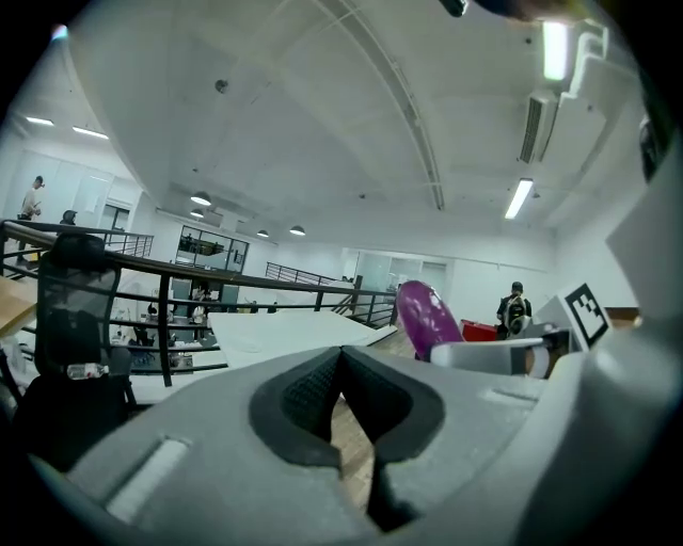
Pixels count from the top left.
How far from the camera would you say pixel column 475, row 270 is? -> approximately 3.39 metres
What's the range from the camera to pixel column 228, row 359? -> approximately 0.52 metres
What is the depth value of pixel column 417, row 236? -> approximately 4.25 metres
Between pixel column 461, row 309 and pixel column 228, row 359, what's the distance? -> approximately 4.66 metres
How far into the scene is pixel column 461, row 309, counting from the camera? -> approximately 3.51 metres
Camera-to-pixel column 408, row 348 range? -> approximately 3.27 metres
